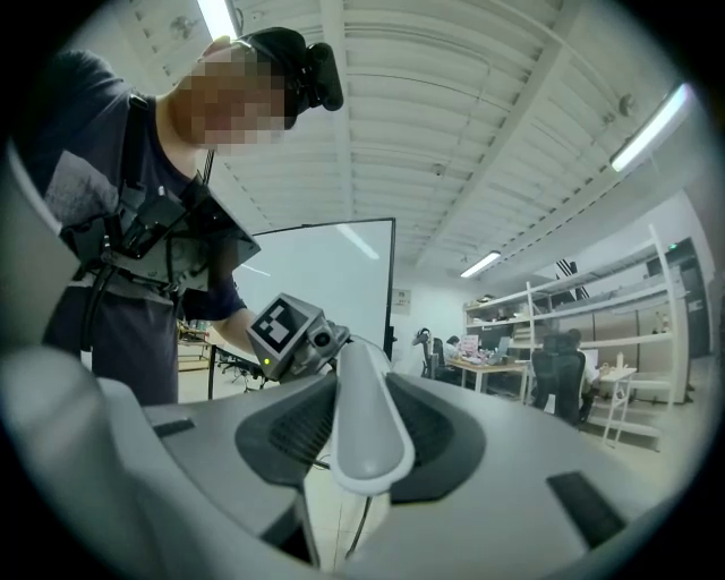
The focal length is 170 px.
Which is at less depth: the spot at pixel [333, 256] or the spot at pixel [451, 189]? the spot at pixel [333, 256]
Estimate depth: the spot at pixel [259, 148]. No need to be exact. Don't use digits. one hundred fifty-two centimetres
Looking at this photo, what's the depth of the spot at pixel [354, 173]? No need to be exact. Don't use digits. one hundred ninety centimetres
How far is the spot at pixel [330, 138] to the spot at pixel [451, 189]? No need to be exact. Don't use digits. one hundred sixty centimetres
